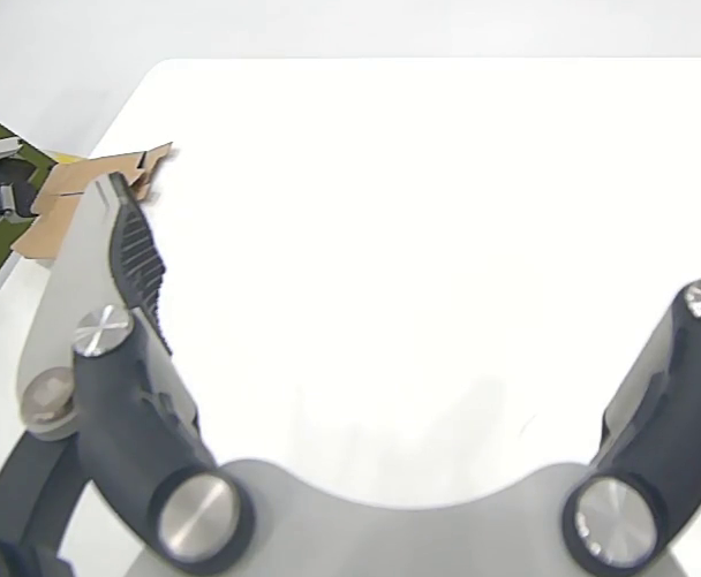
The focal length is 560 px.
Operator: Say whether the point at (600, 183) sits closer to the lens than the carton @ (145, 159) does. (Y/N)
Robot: Y.
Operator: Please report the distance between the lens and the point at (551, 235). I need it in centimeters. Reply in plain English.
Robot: The distance between the lens and the point at (551, 235) is 39.7 centimeters.
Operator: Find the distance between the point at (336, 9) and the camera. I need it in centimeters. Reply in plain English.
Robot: From where the picture was taken, the point at (336, 9) is about 172.9 centimeters away.
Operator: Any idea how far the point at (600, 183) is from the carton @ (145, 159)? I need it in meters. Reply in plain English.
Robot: A straight line from the point at (600, 183) to the carton @ (145, 159) would be 0.533 meters long.
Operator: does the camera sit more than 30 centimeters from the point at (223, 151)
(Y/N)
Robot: Y.
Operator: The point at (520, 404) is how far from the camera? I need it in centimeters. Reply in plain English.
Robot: The point at (520, 404) sits 37.4 centimeters from the camera.
